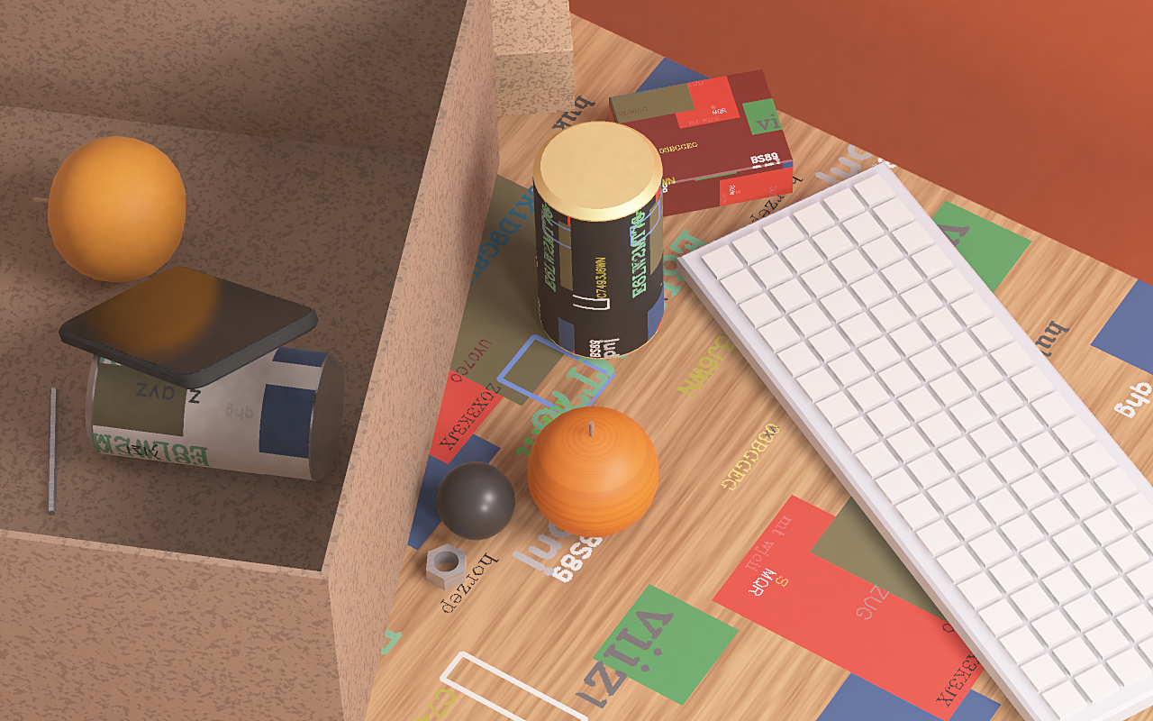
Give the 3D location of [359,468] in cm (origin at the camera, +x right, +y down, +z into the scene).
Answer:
(-10.2, 5.1, 213.1)

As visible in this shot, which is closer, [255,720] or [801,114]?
[255,720]

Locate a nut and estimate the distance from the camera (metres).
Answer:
(444,557), 2.291 metres

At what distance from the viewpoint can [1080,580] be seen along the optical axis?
226.3 cm

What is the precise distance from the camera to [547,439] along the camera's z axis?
7.460 feet

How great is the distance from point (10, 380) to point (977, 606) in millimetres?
522

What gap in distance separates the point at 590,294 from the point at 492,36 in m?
0.153

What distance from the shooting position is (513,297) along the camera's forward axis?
239.9 centimetres

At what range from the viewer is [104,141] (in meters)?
2.375

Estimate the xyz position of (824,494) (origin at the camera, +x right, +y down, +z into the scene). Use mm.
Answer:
(127, 69, 2316)

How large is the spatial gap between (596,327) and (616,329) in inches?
0.42

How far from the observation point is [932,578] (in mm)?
2266

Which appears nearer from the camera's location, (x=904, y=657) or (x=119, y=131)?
(x=904, y=657)

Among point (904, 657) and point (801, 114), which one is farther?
point (801, 114)

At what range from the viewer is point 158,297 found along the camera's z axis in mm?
2305

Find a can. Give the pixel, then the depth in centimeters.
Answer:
(224,415), 228.1 centimeters

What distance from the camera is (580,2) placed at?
2995 millimetres

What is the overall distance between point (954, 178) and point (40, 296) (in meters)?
0.726

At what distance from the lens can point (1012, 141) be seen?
9.301 feet
